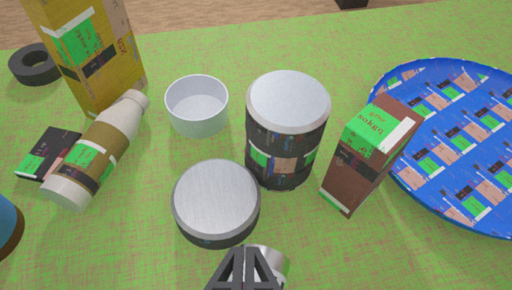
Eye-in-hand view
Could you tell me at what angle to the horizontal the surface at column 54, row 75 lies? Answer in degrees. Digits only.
90
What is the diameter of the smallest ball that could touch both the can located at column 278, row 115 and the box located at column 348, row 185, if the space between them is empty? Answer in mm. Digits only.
17
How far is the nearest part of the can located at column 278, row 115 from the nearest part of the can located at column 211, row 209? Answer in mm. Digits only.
4
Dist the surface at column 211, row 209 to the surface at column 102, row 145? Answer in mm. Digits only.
129
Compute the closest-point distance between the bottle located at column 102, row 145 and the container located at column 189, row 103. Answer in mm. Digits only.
21
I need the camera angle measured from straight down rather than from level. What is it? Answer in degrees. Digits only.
35
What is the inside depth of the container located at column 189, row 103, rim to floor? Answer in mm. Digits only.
32
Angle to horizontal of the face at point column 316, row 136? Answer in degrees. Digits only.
89
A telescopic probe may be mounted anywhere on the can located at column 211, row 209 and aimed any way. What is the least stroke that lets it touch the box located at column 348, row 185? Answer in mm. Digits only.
63
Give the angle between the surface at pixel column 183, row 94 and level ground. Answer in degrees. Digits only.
87
